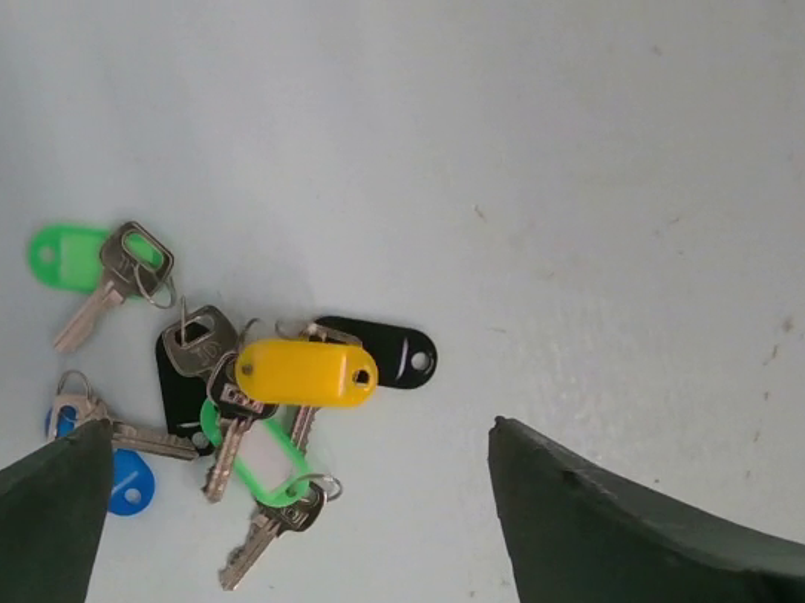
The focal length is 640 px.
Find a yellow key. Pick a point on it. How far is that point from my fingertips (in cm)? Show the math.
Where the fingertips would meet: pixel (301, 436), depth ≈ 14.9 cm
Yellow key: pixel (315, 375), depth ≈ 21.3 cm
Forward = object depth - fingertip depth = 21.3 - 14.9 = 6.4 cm
Right of the fingertips ≈ 0.4 cm
Down from the fingertips ≈ -1.2 cm
Total distance = √(forward² + right² + down²) = √(6.4² + 0.4² + (-1.2)²) = 6.5 cm
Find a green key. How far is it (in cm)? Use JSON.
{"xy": [66, 242], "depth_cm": 21.9}
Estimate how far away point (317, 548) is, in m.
0.236
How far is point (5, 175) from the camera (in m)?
0.218
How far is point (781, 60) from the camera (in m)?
0.220
